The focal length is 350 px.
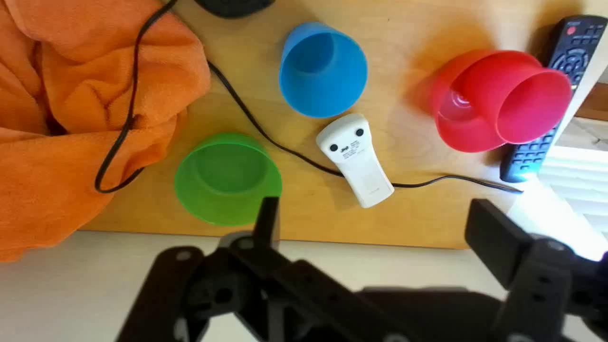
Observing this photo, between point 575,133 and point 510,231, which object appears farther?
point 575,133

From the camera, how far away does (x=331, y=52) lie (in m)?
0.370

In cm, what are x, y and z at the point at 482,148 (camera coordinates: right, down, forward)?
(21.3, -2.9, 42.3)

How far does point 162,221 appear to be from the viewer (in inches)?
19.03

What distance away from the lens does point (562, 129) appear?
47.1 cm

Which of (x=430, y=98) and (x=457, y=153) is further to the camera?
(x=457, y=153)

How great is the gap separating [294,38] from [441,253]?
0.435m

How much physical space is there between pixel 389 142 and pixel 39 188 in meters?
0.369

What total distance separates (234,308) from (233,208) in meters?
0.346

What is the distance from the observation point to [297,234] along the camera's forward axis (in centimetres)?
53.3

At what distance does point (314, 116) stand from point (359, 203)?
21.1cm

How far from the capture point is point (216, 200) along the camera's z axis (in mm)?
451

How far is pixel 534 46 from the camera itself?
1.302 feet

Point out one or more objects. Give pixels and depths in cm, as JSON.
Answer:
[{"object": "blue cup", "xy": [327, 76], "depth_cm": 37.5}, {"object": "remote", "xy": [573, 62], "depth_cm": 39.0}, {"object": "red button", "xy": [571, 30], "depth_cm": 36.7}, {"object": "white handset", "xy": [358, 164], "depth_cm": 42.5}]

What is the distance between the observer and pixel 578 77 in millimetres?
398

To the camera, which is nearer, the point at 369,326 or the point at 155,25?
the point at 369,326

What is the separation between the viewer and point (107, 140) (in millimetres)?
301

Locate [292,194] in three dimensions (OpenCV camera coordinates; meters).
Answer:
(-0.019, 0.030, 0.483)
